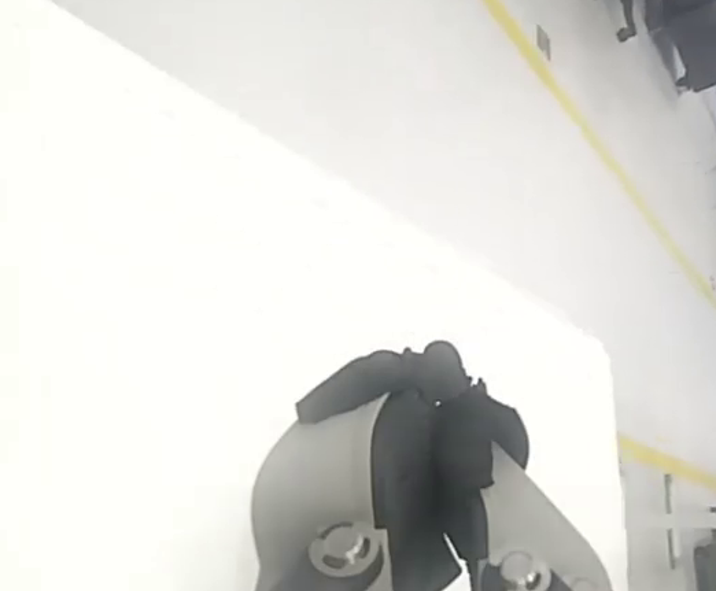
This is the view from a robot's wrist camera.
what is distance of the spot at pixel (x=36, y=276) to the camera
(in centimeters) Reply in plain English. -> From where the picture was taken, the spot at pixel (x=36, y=276) is about 34.5 cm away.
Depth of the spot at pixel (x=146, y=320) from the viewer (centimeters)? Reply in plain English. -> The range from the camera to the spot at pixel (x=146, y=320) is 38.0 cm.
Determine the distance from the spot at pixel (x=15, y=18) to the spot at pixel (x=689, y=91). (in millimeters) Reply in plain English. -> The direct distance between the spot at pixel (x=15, y=18) and the spot at pixel (x=689, y=91) works out to 5454 mm.
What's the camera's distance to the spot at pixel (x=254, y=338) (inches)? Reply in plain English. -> The camera sees the spot at pixel (x=254, y=338) at a depth of 17.0 in.
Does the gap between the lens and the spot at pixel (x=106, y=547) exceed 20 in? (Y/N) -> N
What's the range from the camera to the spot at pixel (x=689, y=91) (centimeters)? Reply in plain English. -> In camera coordinates, the spot at pixel (x=689, y=91) has a depth of 484.8 cm.
